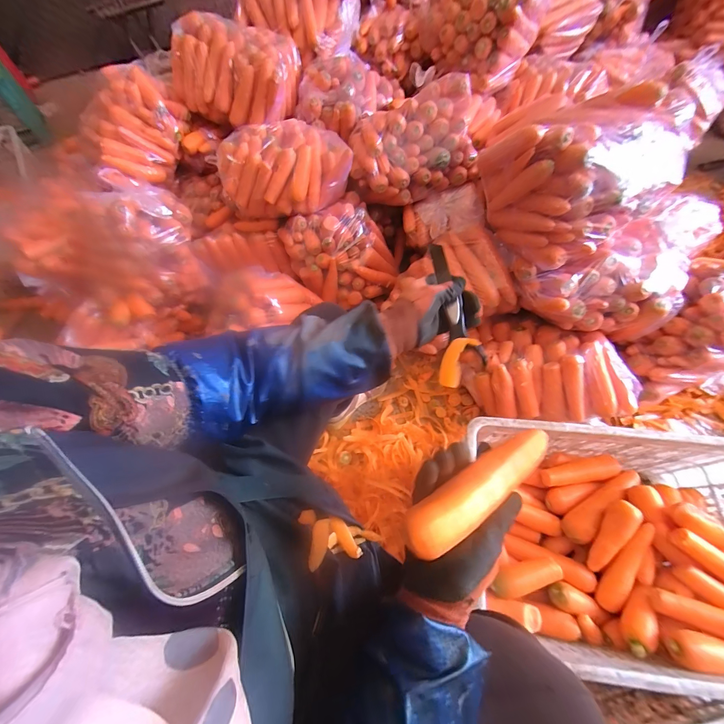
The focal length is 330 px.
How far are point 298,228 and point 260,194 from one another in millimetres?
137

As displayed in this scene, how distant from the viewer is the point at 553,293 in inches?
29.20

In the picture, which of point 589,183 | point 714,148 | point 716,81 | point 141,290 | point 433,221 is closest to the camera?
point 589,183

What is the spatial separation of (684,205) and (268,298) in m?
1.138

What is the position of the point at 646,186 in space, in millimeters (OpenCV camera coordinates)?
(518, -323, 599)

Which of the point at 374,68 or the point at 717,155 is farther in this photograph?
the point at 717,155

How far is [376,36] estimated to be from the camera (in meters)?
1.052

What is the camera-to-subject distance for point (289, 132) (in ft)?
2.962

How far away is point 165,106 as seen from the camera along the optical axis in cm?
95.5

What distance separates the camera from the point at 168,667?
0.518 ft

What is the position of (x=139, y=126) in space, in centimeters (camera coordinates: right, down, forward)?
(-63.9, -67.8, 90.9)

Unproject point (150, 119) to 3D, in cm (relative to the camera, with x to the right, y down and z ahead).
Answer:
(-60.4, -69.2, 90.3)

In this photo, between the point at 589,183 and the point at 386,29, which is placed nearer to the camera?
the point at 589,183

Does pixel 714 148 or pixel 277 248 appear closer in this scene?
pixel 277 248

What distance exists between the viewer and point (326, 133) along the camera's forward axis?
3.123 ft

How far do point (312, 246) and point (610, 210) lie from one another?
0.727m

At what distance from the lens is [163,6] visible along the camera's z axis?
5.551 ft

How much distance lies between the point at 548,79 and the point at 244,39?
96.1 cm

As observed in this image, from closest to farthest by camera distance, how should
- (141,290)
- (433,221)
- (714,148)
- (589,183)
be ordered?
1. (589,183)
2. (141,290)
3. (433,221)
4. (714,148)

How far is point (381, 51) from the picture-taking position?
1.070 m

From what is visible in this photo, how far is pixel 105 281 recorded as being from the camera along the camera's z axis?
861 mm

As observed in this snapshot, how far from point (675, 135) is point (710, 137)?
4.494 feet

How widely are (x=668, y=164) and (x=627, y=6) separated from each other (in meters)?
1.126
